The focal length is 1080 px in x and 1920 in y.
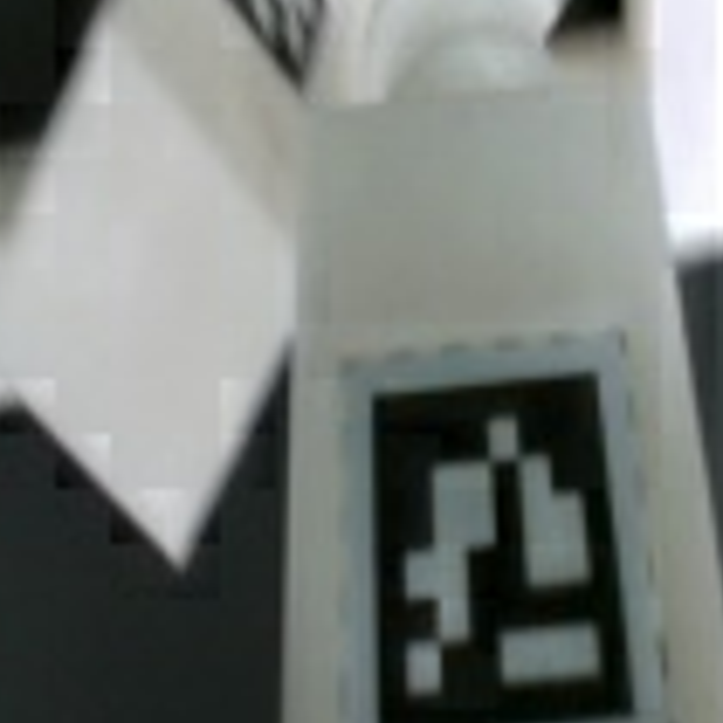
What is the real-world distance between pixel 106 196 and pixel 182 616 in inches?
5.37

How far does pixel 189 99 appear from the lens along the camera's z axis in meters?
0.150

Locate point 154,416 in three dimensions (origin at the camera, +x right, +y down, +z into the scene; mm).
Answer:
(-29, 4, 158)

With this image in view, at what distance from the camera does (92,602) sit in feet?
0.903

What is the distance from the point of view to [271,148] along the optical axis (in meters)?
0.157

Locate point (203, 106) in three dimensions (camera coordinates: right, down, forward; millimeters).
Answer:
(-21, -19, 151)

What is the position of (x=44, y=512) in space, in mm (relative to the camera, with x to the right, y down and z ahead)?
(-76, 21, 268)

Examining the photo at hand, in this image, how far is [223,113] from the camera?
153mm

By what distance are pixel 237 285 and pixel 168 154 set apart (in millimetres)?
13

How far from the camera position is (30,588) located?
0.899 feet

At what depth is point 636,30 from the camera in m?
0.218

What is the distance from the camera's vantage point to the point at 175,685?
0.282 metres

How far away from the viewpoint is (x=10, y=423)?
0.860 feet

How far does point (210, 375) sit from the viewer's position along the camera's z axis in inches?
6.15
